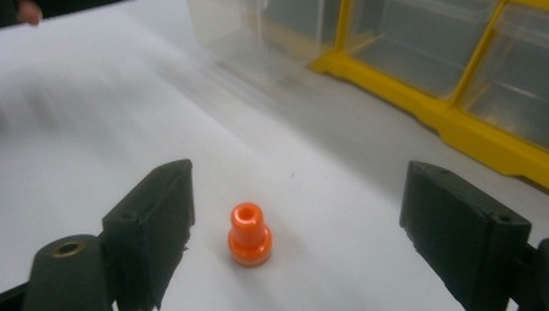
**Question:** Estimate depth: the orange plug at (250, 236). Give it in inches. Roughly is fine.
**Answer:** Approximately 7 in.

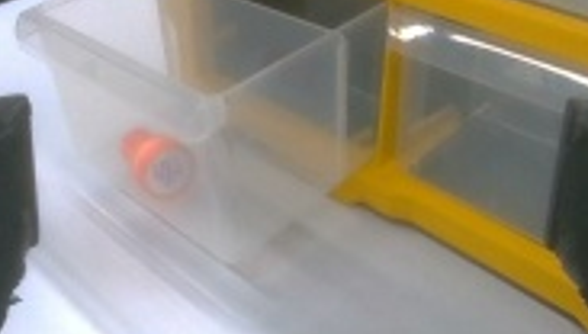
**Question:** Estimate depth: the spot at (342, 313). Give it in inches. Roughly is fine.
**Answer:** Approximately 12 in.

